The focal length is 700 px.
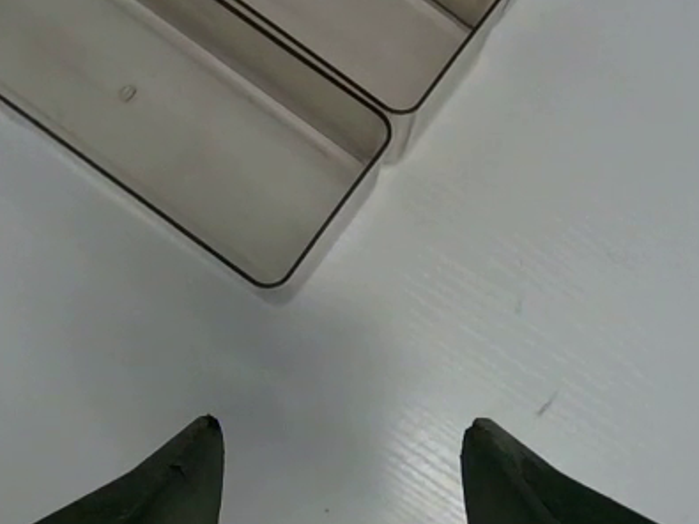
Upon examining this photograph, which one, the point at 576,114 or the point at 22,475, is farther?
the point at 576,114

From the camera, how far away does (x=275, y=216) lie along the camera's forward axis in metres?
0.31

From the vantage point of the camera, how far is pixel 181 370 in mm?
296

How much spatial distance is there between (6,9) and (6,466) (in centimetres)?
20.1

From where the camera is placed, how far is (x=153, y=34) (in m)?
0.32

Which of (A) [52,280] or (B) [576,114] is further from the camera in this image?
(B) [576,114]

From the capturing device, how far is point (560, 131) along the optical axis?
12.69 inches

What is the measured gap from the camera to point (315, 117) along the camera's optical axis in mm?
317

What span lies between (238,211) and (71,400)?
10.8 centimetres

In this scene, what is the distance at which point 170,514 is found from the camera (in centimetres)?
10.0

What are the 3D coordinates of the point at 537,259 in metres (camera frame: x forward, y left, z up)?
(0.312, -0.084, 0.001)

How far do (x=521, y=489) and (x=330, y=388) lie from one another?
0.669ft

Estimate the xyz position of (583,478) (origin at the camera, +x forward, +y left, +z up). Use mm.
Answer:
(296, -102, -95)

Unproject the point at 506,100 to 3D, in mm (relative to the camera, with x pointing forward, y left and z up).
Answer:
(324, -72, 73)

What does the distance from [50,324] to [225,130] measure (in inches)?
4.47

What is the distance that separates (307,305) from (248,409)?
51 millimetres

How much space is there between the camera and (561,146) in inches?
12.65

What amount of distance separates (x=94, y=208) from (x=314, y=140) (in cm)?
10.0

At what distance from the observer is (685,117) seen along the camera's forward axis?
0.33 m

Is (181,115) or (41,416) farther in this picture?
(181,115)

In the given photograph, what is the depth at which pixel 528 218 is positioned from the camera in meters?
0.32
